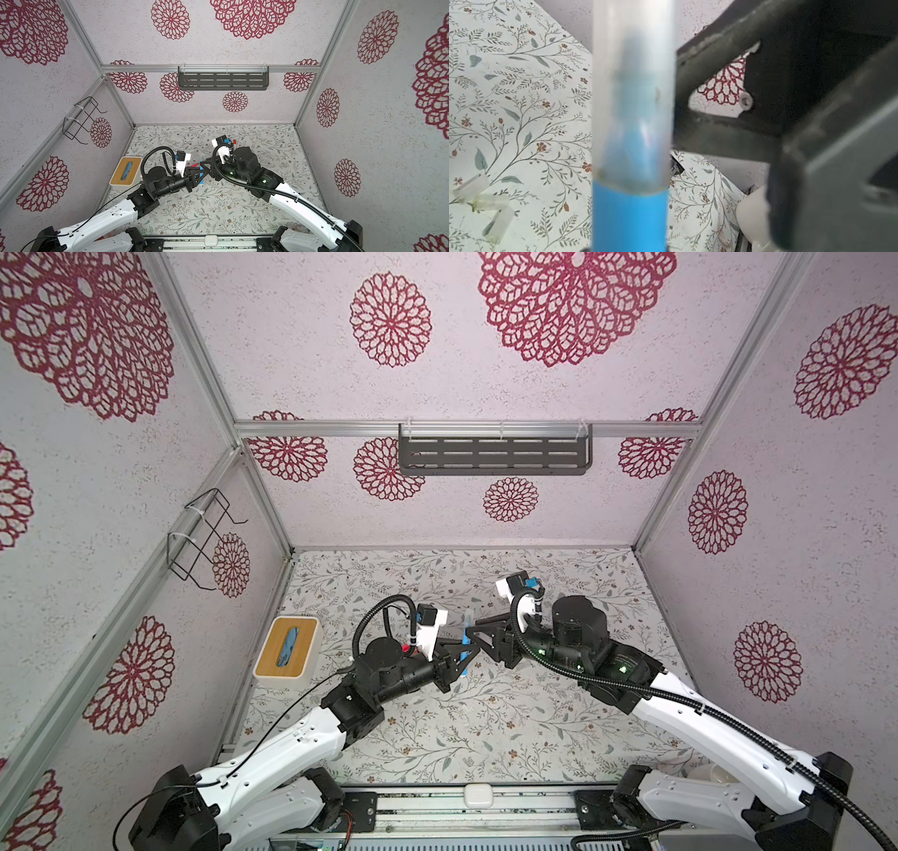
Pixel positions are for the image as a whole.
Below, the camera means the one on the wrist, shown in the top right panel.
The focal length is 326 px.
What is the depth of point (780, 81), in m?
0.11
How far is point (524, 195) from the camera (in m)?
0.41
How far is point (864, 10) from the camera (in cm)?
10.0
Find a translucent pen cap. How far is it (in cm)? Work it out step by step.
Position in the image: (635, 53)
Endpoints: (593, 80), (675, 81)
Span in pixels = √((675 - 593)² + (81 - 80)²) = 82 px
Physical span ≈ 1.5 cm
Distance = focal length · physical span / span in pixels = 326 · 1.5 / 82 = 6.0 cm
